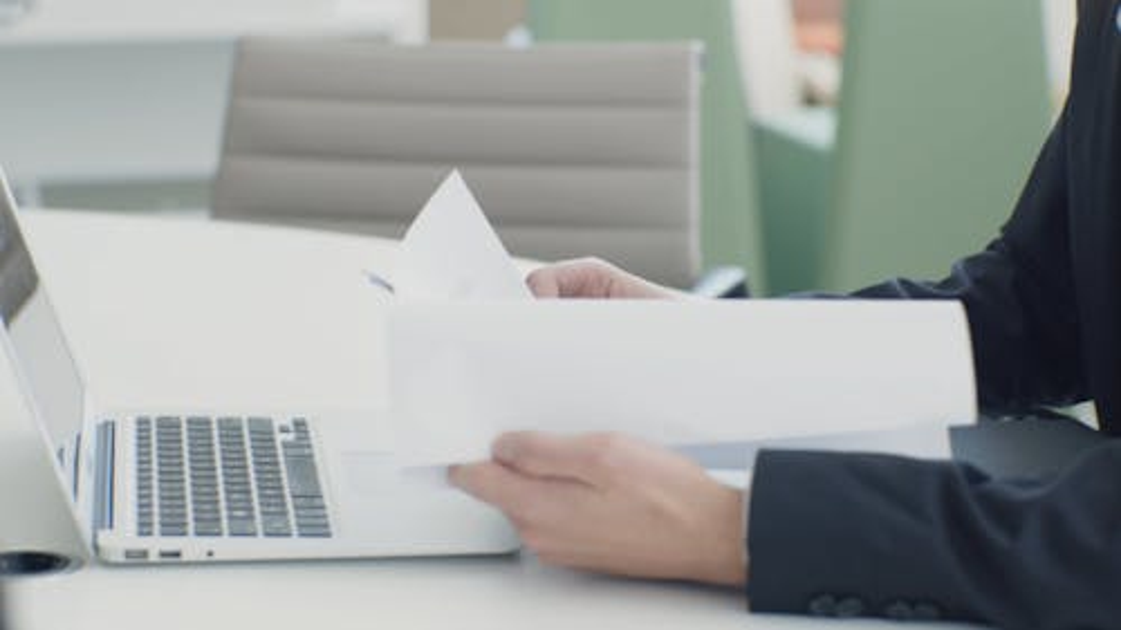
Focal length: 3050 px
How far back from the lens is the white paper at [671, 368]?
About 1.56m
What length does the white paper at [671, 368] have?
About 0.30m
From where this photo was taken, how far away is the laptop keyboard?
About 1.72m
What is the depth value of the office chair at [483, 124]?
About 2.72m
